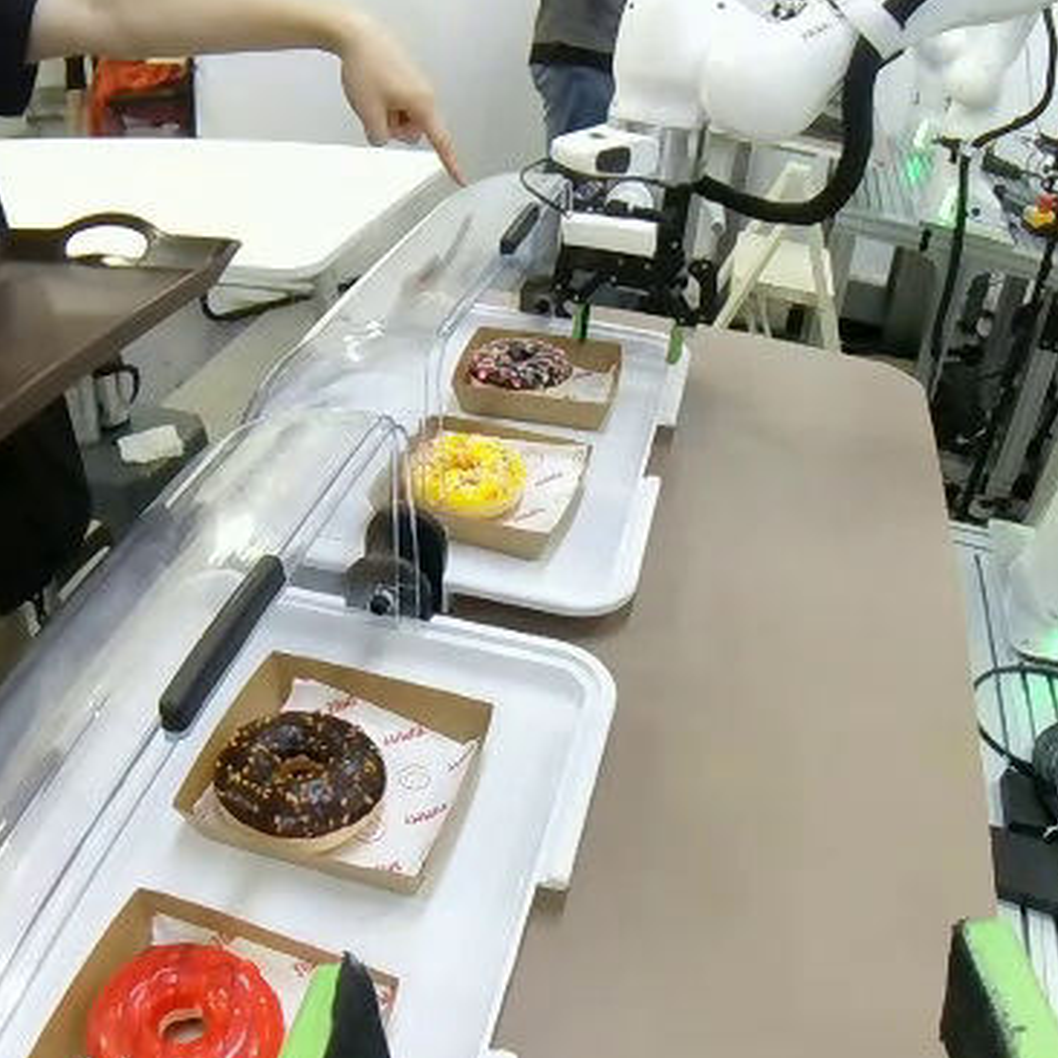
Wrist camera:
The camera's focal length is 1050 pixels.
Jaw opening for the chocolate donut near (299,776)? Use a full sentence.
Width-wise, the chocolate donut near (299,776) comes in at 0.092 metres.
From the camera's point of view, is the chocolate donut near (299,776) or the red-glazed donut near (177,987) farther away? Use a full sentence.
Of the pair the red-glazed donut near (177,987) and the chocolate donut near (299,776), the one farther out is the chocolate donut.
What's the camera's distance to the brown cardboard box near (446,712)? Use a full sentence.
The depth of the brown cardboard box near (446,712) is 0.600 metres.
